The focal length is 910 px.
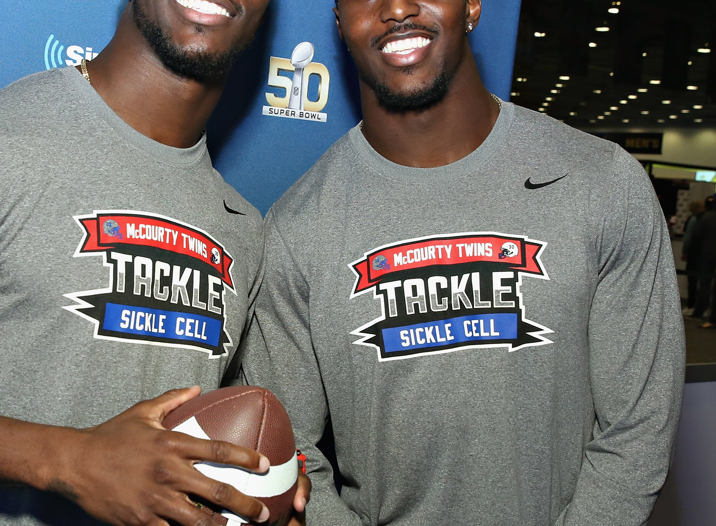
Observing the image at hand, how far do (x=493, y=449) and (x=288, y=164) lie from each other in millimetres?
897

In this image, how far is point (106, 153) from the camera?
1.38m

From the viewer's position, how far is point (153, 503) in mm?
1011

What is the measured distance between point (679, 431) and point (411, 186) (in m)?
1.77

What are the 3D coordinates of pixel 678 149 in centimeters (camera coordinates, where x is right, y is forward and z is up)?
(1035, 3033, 364)

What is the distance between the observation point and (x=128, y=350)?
1.31 meters

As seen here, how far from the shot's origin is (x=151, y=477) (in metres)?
1.01

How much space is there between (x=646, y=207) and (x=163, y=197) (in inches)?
31.8

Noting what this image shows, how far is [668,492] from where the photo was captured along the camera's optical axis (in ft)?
9.49

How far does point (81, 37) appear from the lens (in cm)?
181

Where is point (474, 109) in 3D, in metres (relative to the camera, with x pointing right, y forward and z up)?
(0.20, 1.64, 0.27)

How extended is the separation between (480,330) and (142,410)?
0.64 meters

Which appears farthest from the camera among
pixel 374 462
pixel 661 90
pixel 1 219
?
pixel 661 90

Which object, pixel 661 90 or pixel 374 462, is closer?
pixel 374 462

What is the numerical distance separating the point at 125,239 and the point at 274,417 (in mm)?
363

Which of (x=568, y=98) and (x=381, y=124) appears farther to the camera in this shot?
(x=568, y=98)

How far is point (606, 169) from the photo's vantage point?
1.57 m

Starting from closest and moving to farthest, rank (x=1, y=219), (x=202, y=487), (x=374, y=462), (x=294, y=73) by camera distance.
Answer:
(x=202, y=487) → (x=1, y=219) → (x=374, y=462) → (x=294, y=73)

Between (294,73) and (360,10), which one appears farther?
(294,73)

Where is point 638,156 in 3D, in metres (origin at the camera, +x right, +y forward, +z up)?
(7.58, 25.34, 2.86)

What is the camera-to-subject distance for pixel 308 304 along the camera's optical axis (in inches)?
62.6

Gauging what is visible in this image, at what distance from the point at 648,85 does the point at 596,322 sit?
2192cm

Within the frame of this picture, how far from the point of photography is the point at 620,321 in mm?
1525
